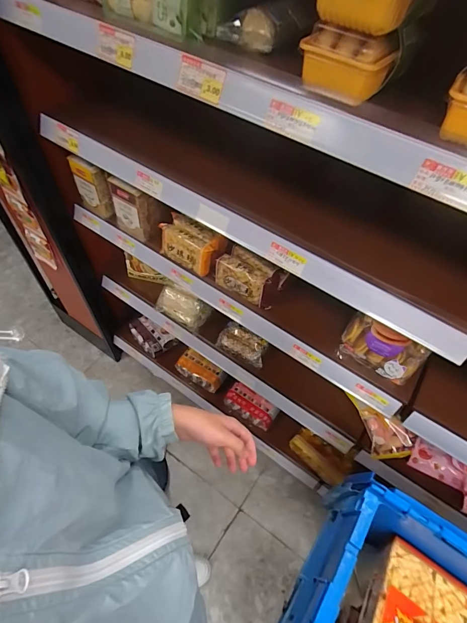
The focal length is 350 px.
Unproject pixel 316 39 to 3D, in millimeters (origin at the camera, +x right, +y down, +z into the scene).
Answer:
(86, -285, 361)

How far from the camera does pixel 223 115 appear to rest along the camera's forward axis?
1.466ft

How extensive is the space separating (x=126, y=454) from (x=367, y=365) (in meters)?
0.46

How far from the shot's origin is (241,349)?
964mm

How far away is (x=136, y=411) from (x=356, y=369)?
43.8cm

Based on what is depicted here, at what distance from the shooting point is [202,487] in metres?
1.25

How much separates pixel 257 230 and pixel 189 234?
0.25 meters

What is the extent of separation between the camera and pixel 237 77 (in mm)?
421

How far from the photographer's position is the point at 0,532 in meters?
0.20

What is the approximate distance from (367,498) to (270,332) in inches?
14.09

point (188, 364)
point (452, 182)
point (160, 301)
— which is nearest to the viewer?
point (452, 182)

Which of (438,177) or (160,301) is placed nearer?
(438,177)

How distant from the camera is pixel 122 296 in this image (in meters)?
1.13

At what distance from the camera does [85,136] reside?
2.232 ft

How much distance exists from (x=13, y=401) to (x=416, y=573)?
53.8cm

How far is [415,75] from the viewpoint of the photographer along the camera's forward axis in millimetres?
436

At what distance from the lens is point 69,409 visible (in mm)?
342

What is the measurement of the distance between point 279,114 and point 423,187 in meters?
0.18

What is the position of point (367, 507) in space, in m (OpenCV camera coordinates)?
(0.178, 0.260, 0.459)

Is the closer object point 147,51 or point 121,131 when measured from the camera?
point 147,51

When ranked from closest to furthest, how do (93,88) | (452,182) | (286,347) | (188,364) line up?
(452,182) → (93,88) → (286,347) → (188,364)

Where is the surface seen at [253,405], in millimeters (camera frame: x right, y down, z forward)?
(69, 319, 1169)

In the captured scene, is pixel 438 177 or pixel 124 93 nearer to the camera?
pixel 438 177
